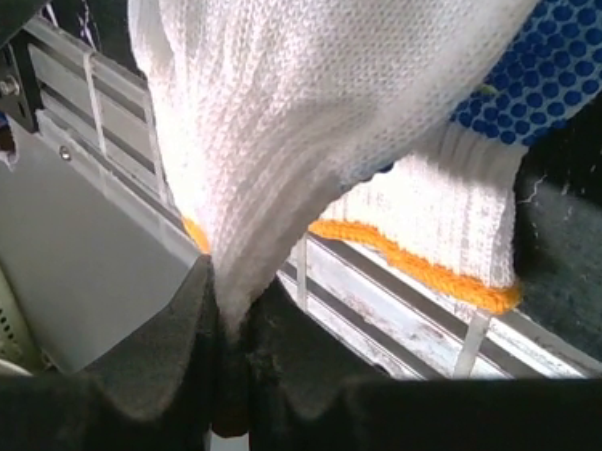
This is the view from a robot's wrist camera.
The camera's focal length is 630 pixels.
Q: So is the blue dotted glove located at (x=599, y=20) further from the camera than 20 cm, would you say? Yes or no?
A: No
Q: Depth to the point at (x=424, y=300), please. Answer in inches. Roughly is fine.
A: 8 in
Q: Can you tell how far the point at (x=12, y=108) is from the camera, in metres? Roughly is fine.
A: 0.37 m
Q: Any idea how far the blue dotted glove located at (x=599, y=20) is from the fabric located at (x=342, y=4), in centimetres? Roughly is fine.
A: 5 cm
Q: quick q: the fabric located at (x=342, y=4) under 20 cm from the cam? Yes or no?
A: Yes
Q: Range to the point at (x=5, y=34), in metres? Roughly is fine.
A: 0.12 m
